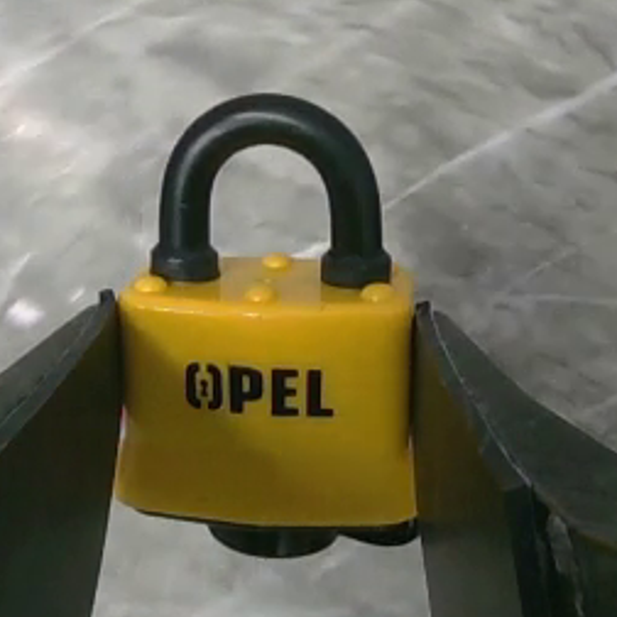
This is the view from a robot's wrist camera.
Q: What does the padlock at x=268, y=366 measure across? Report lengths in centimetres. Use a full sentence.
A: From the image, the width of the padlock at x=268, y=366 is estimated at 4 centimetres.
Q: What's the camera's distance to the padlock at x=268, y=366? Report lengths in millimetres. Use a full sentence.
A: From the lens, the padlock at x=268, y=366 is about 136 millimetres away.
